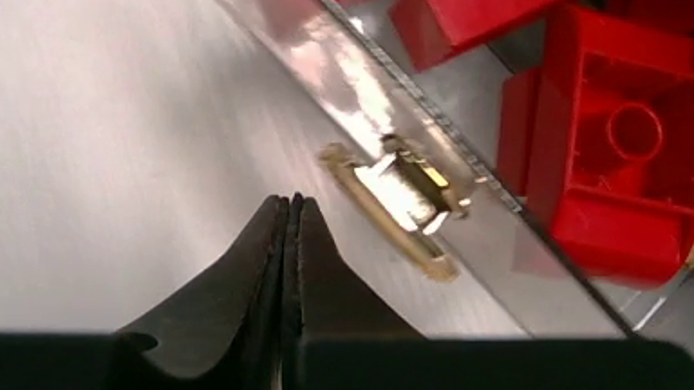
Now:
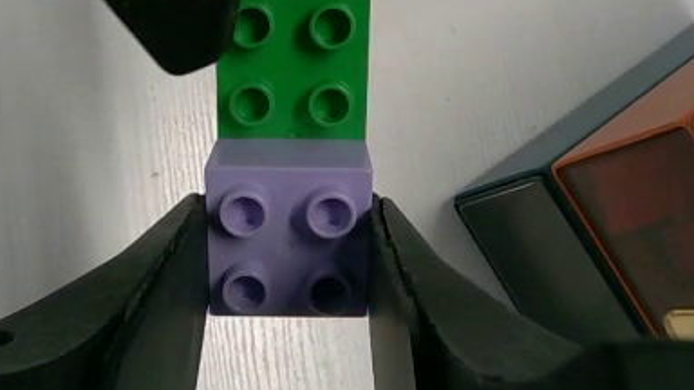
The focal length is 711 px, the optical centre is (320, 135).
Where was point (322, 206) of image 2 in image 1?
moved
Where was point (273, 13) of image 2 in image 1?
moved
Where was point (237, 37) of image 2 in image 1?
moved
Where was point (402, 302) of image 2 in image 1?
on the gripper
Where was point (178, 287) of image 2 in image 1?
on the gripper
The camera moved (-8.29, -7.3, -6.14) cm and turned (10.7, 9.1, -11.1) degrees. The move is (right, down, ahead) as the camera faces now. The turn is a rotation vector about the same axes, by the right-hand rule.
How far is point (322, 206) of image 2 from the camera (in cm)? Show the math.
Match in image 1: it moved, so can't triangulate
Estimated depth: about 13.1 cm
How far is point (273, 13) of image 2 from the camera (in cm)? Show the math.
Match in image 1: it moved, so can't triangulate
Estimated depth: about 14.3 cm
